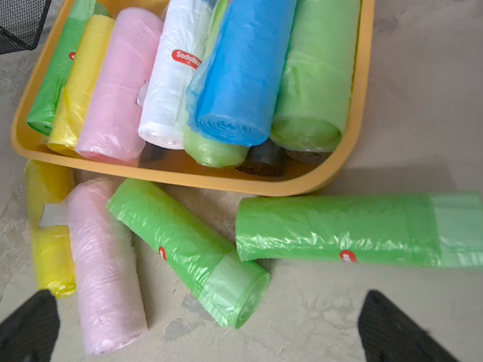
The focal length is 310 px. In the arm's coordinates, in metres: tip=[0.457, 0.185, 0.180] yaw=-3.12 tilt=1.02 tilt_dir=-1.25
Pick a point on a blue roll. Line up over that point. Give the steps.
Blue roll: at (250, 41)
Spot straight below the gripper: (306, 316)
Error right in the picture ≈ 0.009 m (measured in the arm's xy plane; from this camera angle, the point appears left of the landing spot)
Error up in the picture ≈ 0.132 m
Picture right, in the arm's axes = (cos(yaw), sin(yaw)) = (cos(-3.12), sin(-3.12)) = (-1.000, -0.022)
Picture up, in the arm's axes = (-sin(yaw), cos(yaw)) = (0.022, -1.000)
Move = error right · picture right + error up · picture up = 0.009 · (-1.000, -0.022) + 0.132 · (0.022, -1.000) = (-0.006, -0.132) m
New position = tip + move = (0.457, 0.185) + (-0.006, -0.132) = (0.451, 0.053) m
Length of the move = √((-0.006)² + (-0.132)²) = 0.132 m
Lined up before the move (within 0.02 m)? 0.132 ≥ 0.02, so no
